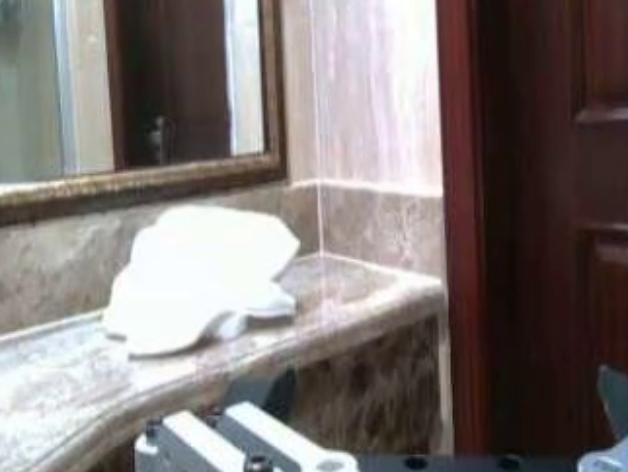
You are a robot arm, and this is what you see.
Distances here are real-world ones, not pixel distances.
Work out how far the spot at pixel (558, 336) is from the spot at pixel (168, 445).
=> 100.6 centimetres
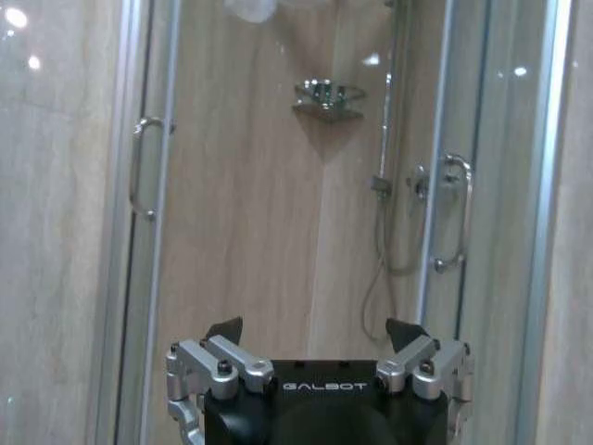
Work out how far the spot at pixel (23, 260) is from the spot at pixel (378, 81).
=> 124.7 centimetres
